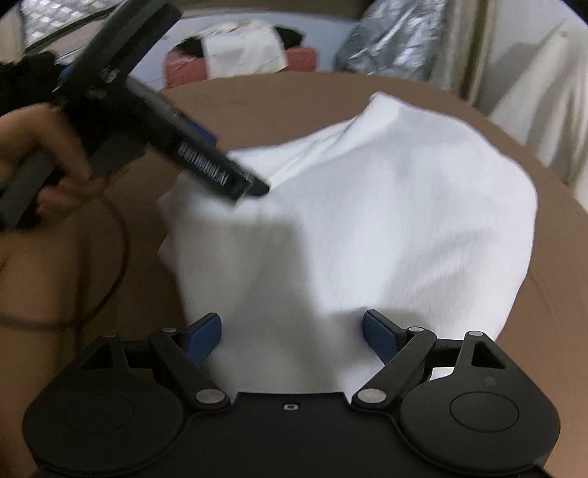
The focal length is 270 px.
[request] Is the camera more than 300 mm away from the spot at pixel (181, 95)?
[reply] Yep.
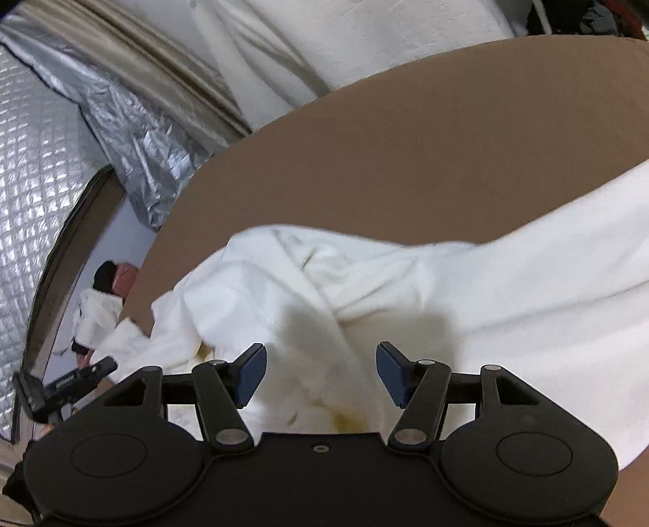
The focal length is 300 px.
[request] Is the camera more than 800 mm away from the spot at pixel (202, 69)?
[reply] Yep.
